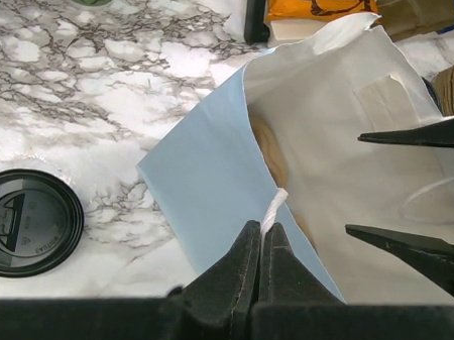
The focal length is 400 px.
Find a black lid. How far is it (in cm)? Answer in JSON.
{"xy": [20, 219], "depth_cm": 33.6}
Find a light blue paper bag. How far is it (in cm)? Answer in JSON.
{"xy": [330, 88], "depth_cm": 30.0}
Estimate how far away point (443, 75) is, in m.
0.583
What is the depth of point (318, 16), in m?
0.495
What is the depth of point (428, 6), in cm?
58.1
